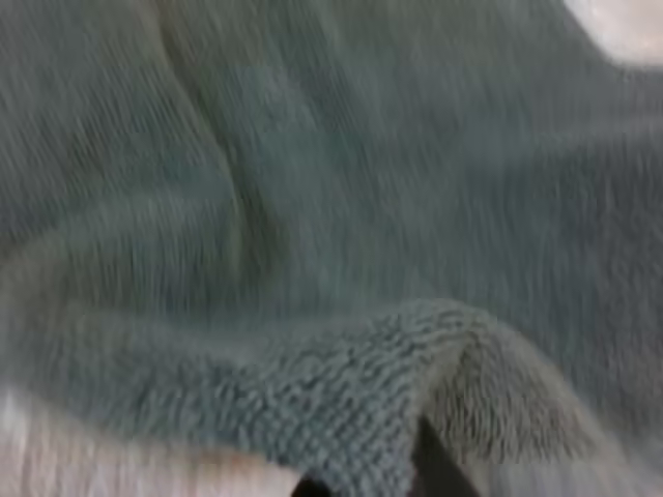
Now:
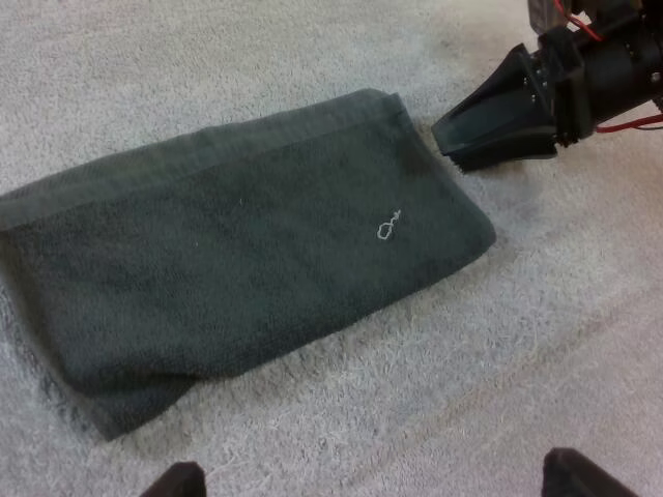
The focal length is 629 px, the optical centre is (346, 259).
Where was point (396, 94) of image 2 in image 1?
out of view
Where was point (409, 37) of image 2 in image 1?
out of view
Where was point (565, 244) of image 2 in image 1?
out of view
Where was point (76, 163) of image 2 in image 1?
out of view
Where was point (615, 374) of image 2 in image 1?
out of view
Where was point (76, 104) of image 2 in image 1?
out of view
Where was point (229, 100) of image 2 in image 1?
out of view
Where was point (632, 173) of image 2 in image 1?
out of view
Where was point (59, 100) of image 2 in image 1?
out of view
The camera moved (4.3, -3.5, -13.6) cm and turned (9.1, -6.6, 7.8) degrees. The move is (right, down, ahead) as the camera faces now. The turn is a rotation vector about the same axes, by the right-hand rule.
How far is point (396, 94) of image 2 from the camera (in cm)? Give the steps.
Same point in image 1: out of view, so can't triangulate
Depth by eye ≈ 44.2 cm
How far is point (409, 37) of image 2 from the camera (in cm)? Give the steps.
Same point in image 1: out of view, so can't triangulate
Depth by eye ≈ 49.2 cm
